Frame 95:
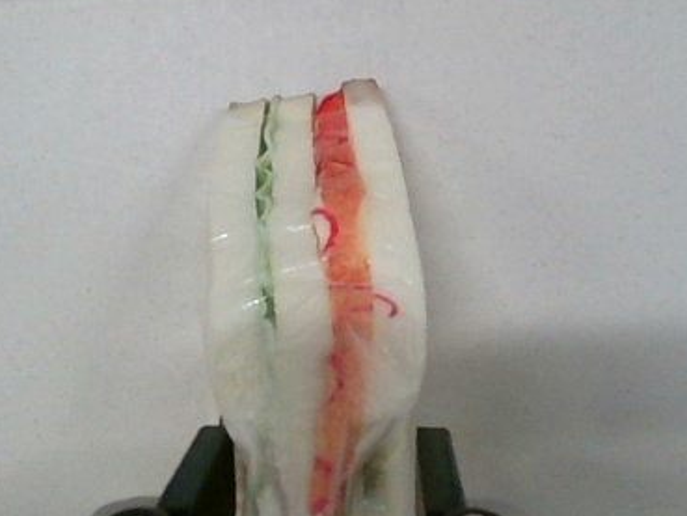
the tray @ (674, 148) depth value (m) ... 0.22
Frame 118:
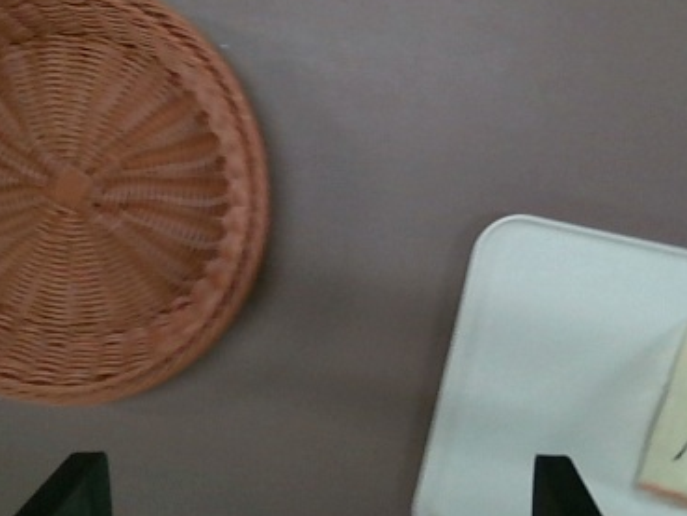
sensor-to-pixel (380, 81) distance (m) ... 0.52
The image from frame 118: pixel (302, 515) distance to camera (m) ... 0.57
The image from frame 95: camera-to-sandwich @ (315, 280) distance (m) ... 0.15
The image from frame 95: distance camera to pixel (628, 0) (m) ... 0.22
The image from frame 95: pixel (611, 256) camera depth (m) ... 0.22
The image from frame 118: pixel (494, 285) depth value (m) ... 0.53
